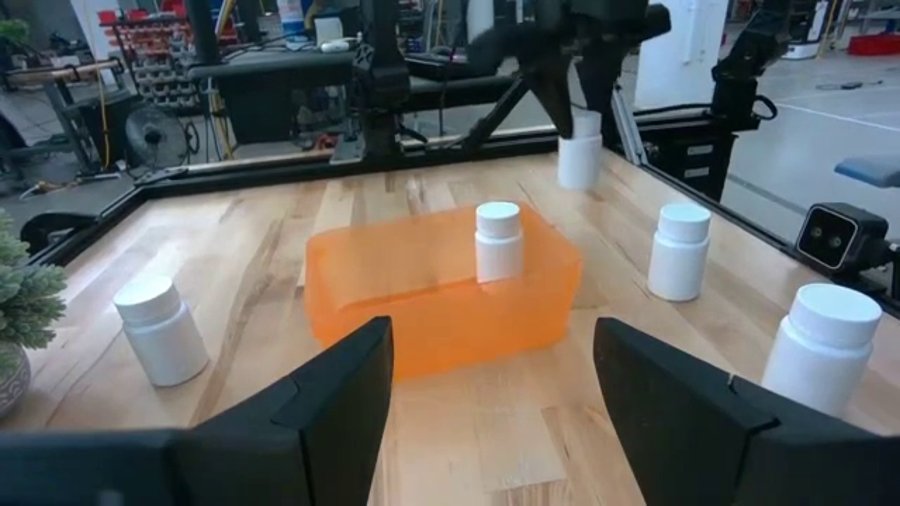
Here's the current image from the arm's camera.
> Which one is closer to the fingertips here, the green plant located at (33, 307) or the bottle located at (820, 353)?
bottle
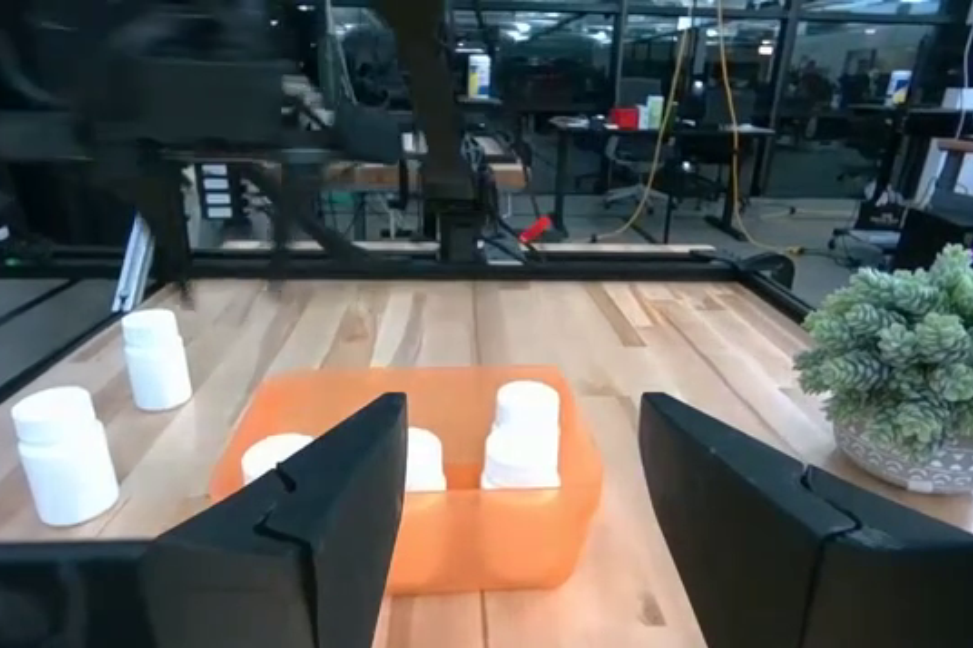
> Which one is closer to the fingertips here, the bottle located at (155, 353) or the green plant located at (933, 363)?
green plant
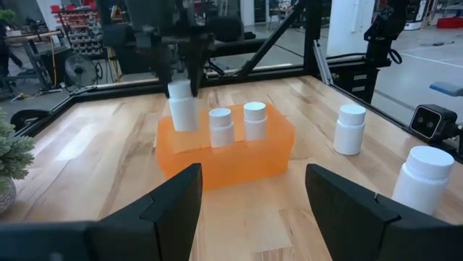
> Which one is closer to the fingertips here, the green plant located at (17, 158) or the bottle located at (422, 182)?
bottle
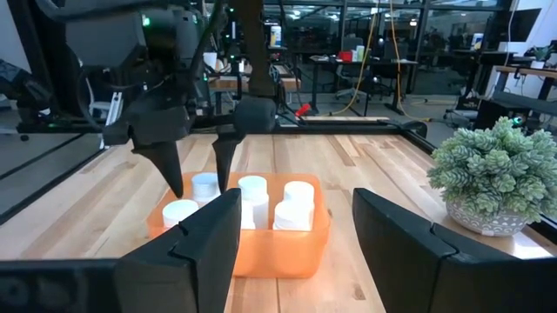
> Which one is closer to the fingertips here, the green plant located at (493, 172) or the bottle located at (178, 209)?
bottle
